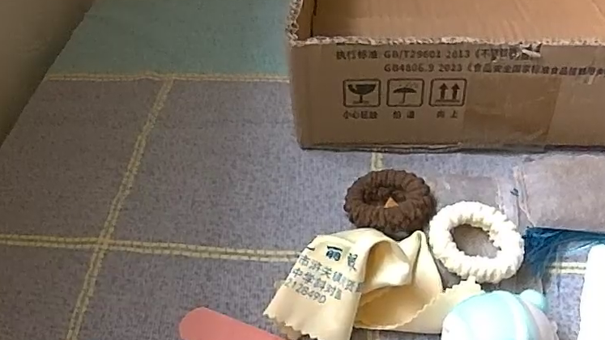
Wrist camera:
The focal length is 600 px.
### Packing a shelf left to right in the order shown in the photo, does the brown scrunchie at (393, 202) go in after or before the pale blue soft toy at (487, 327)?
before

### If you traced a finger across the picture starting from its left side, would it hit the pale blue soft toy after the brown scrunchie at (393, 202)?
yes

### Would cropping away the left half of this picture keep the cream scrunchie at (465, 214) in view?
yes

